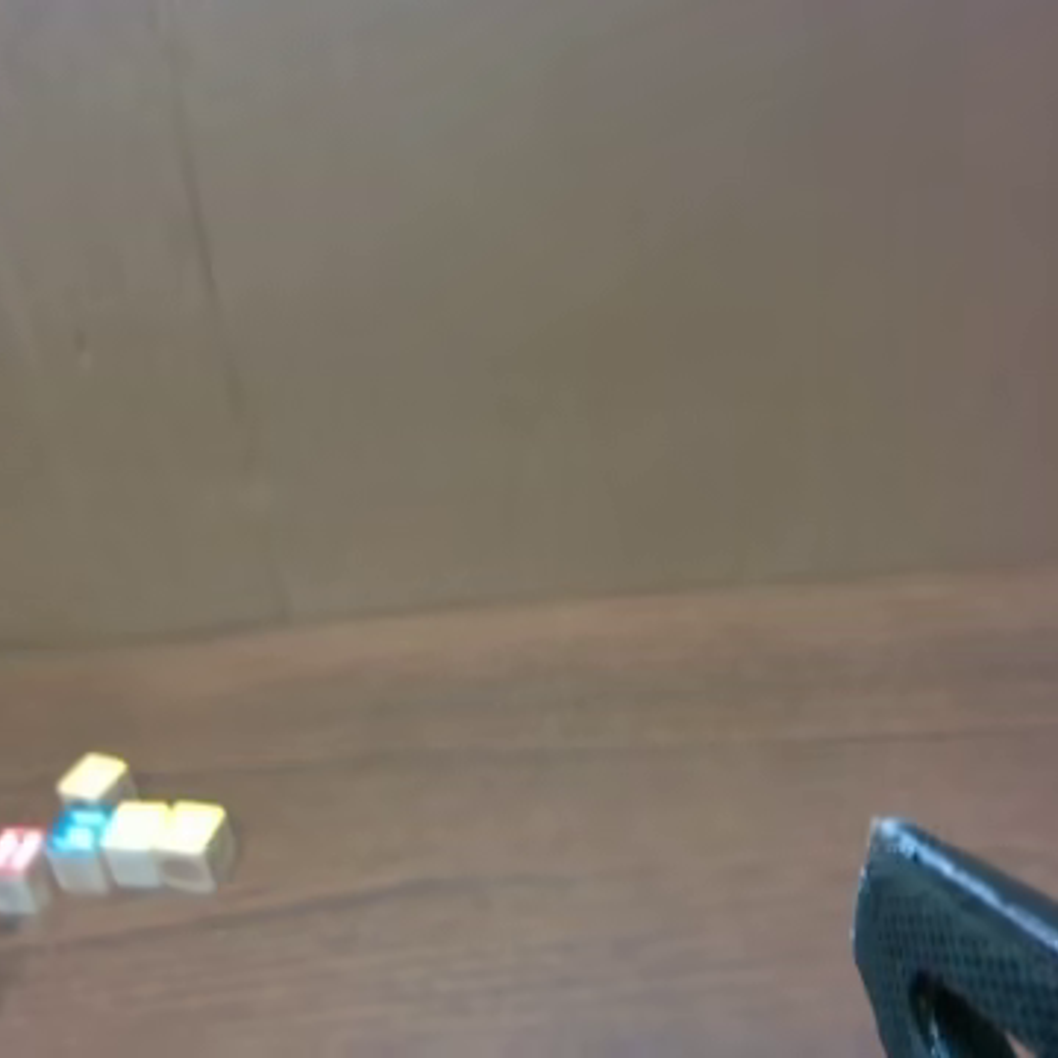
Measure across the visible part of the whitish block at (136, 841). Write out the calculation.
True span ≈ 4.2 cm
Endpoints: (136, 803), (136, 886)
Span in the image = 886 - 803 = 83 px
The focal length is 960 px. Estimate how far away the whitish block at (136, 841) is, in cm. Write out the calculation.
Depth = focal length · true span / span in the image = 960 · 4.2 / 83 = 48.6 cm
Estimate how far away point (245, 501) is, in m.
0.675
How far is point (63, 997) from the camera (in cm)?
45.4
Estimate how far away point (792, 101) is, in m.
0.529
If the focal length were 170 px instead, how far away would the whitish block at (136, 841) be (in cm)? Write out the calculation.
Depth = focal length · true span / span in the image = 170 · 4.2 / 83 = 8.6 cm
